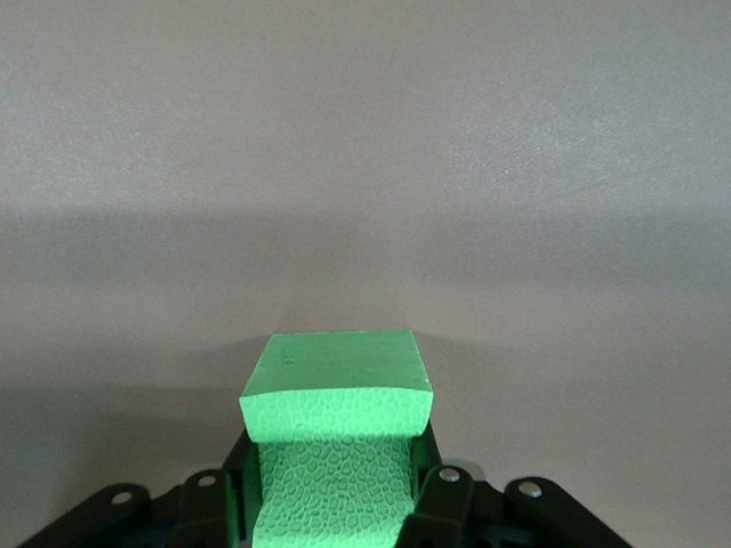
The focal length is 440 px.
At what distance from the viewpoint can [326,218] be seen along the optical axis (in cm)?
18.2

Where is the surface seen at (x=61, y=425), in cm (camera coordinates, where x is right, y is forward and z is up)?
(-13.8, 19.7, -6.7)

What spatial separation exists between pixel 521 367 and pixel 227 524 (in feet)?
0.47

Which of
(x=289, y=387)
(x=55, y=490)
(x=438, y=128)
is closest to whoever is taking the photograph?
(x=289, y=387)

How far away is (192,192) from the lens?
18.0 cm

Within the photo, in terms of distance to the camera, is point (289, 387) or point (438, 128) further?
point (438, 128)

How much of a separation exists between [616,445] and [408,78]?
18.7cm

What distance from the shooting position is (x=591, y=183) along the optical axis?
181 millimetres

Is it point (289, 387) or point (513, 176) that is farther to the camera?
point (513, 176)

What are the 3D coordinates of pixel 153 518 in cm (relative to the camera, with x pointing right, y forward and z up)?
(-5.2, 10.6, -5.9)

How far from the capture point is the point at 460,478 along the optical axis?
11.3 centimetres

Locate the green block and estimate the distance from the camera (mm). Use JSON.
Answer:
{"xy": [337, 395], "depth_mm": 131}

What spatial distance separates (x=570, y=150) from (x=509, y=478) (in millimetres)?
149

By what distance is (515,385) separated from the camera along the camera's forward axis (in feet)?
0.64

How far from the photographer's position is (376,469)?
134mm

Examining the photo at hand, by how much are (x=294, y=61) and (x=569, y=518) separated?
0.567ft

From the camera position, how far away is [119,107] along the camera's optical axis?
17.4 cm

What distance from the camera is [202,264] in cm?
18.5
